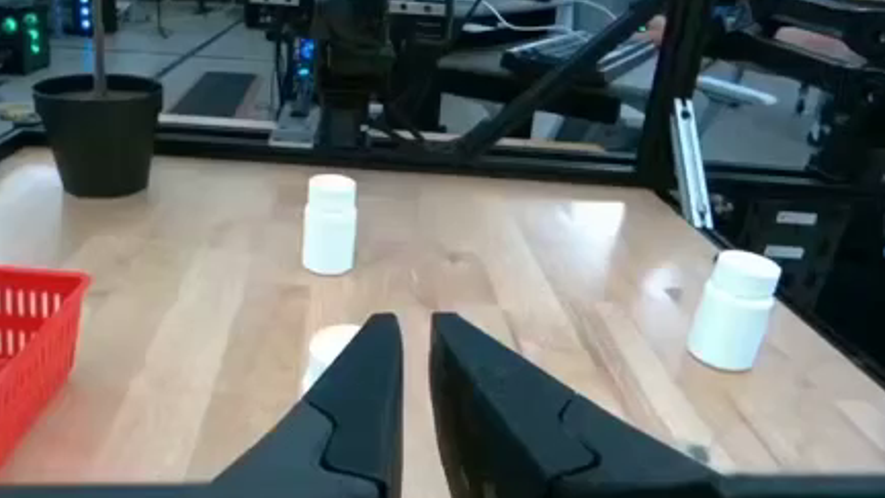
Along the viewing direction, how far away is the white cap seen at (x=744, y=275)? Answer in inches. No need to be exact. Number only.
16
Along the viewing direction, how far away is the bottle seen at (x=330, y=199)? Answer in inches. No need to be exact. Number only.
19
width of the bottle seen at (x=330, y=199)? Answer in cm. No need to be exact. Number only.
4
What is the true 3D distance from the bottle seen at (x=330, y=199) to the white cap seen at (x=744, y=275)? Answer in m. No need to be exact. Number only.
0.28
